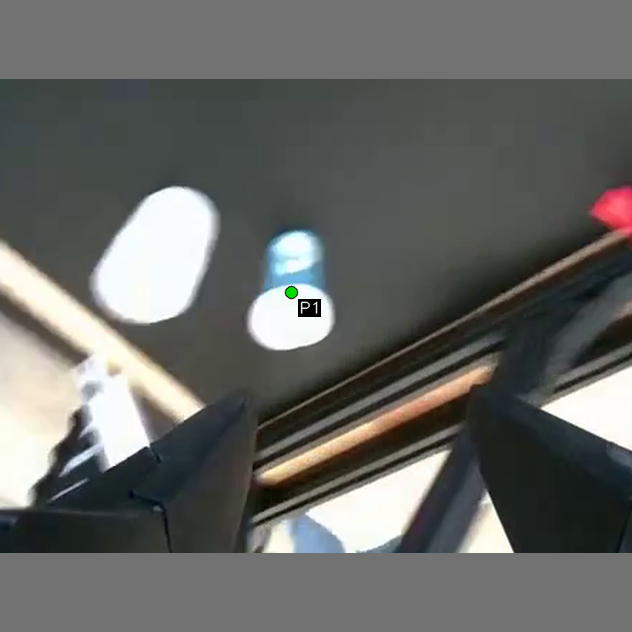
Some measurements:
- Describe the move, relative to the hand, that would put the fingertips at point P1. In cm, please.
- Should be 2.5cm to the left, 0.8cm up and 7.4cm forward.
